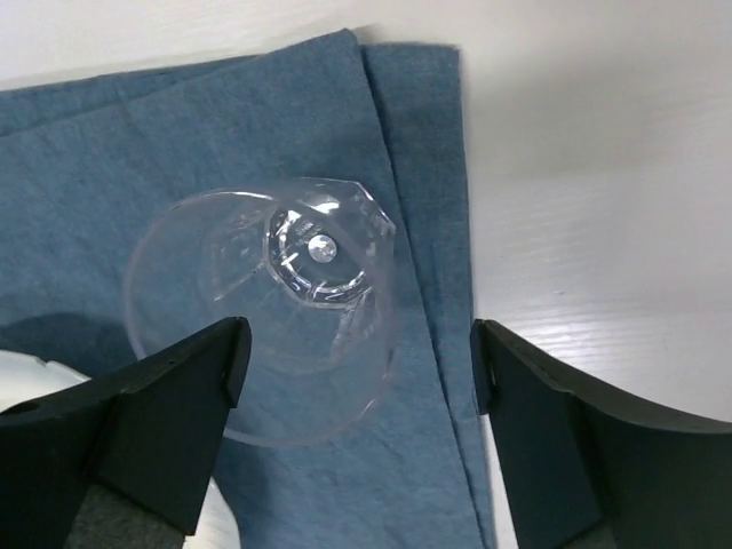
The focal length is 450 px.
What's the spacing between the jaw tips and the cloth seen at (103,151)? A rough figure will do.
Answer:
6 inches
